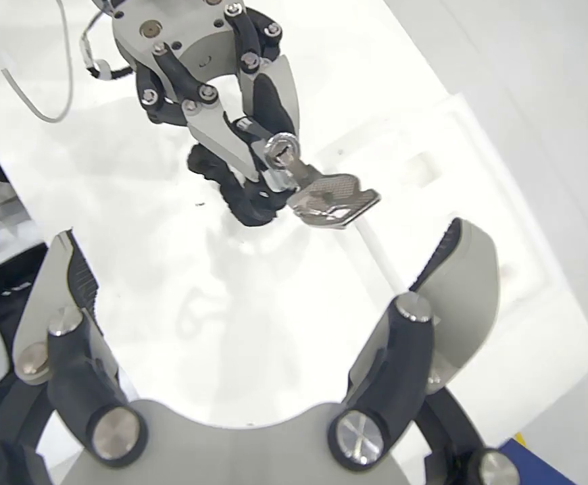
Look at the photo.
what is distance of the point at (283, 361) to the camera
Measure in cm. 46.0 cm
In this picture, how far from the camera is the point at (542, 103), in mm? 1212 mm
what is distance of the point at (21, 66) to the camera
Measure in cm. 38.7 cm
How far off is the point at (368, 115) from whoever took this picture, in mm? 462 mm
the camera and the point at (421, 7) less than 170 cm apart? yes
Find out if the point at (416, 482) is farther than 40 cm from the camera yes
